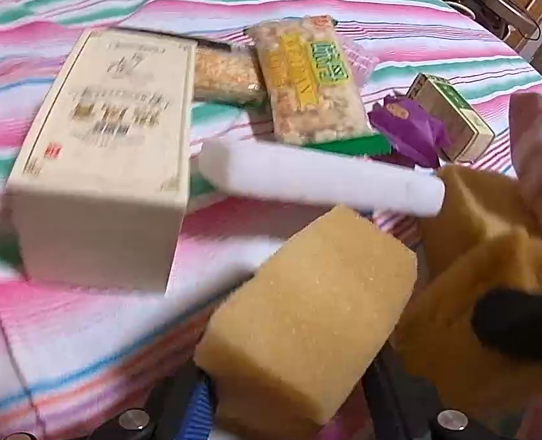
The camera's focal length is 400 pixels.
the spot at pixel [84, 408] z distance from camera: 0.106 m
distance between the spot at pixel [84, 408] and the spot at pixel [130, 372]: 0.020 m
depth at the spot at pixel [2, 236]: 0.126 m
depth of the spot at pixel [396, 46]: 0.366 m
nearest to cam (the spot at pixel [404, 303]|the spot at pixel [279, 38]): the spot at pixel [404, 303]
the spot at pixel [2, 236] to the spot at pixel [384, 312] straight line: 0.135 m
